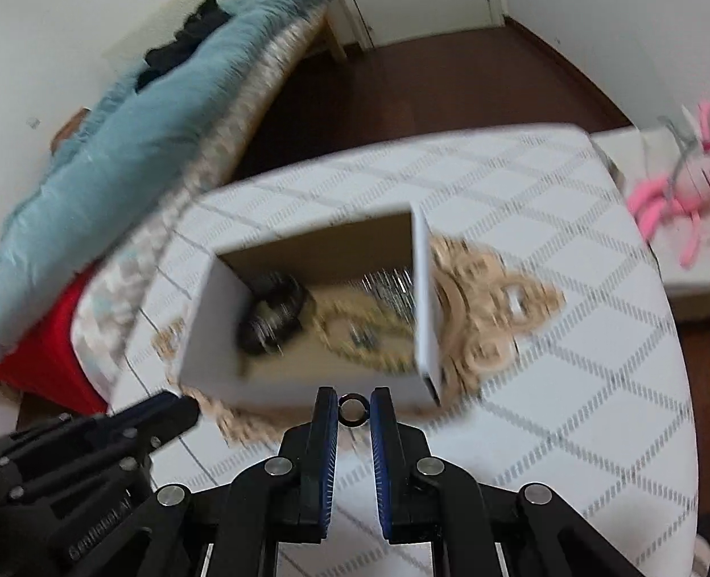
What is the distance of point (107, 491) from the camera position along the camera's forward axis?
2.81 inches

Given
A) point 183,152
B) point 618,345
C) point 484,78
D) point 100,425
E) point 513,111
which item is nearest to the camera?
point 100,425

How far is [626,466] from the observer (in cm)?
15.4

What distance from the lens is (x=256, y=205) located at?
432 millimetres

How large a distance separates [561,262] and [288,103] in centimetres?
183.1

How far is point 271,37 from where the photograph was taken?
974 mm

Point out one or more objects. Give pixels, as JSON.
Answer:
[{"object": "jewelry box", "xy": [298, 379]}, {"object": "dark ring", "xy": [353, 410]}]

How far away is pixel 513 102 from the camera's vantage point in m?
1.117

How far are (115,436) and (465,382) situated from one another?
212 mm

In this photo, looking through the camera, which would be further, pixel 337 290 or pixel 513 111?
pixel 513 111

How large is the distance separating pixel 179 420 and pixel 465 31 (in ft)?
7.865

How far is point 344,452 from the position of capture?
230 millimetres

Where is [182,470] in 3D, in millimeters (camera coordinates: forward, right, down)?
(261, -158, 164)

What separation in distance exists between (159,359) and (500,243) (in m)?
0.369

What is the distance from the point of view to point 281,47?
0.989 metres

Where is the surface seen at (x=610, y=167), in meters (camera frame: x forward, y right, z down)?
(0.365, 0.348, -0.171)

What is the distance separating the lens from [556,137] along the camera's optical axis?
32.7cm

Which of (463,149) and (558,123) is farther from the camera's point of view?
(558,123)
